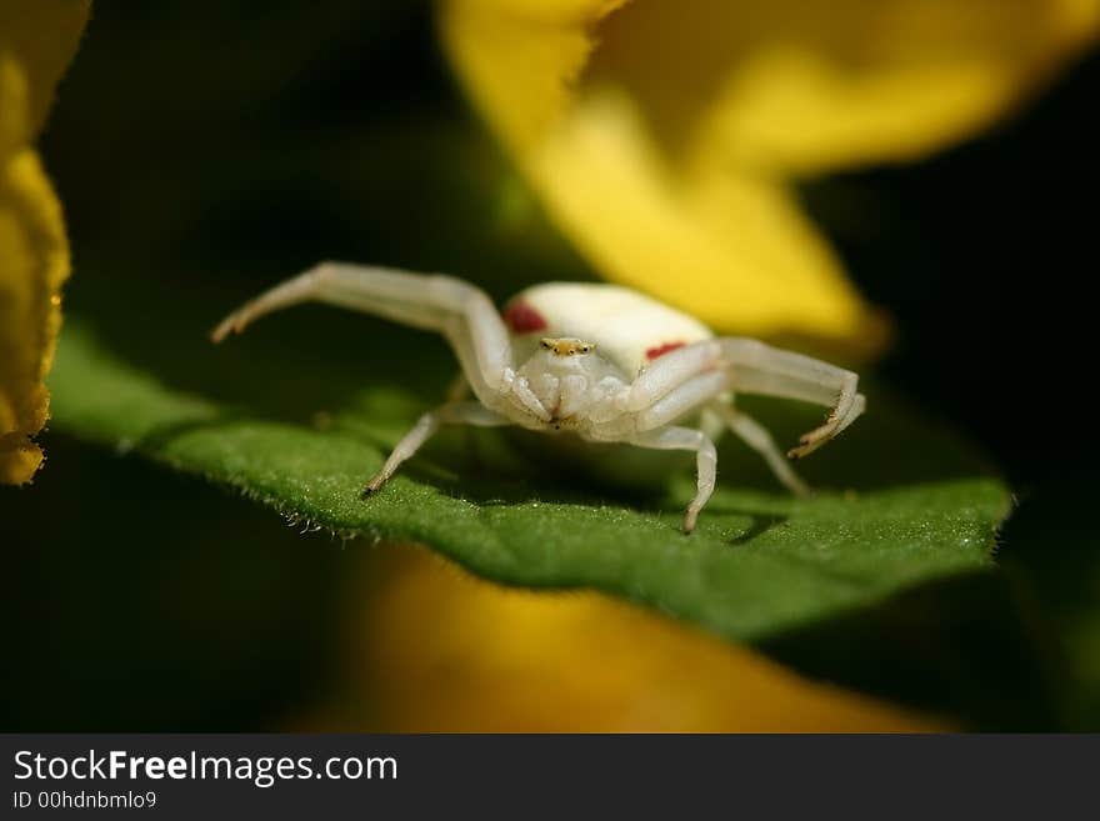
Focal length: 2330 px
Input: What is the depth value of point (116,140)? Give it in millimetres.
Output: 75 mm
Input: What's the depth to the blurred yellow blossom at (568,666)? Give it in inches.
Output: 3.3 in
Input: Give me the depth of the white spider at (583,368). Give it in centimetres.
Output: 6.9 cm
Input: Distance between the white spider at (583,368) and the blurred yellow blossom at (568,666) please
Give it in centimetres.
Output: 1.8 cm
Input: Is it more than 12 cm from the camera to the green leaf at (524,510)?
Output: no
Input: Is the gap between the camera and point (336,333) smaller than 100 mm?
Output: yes
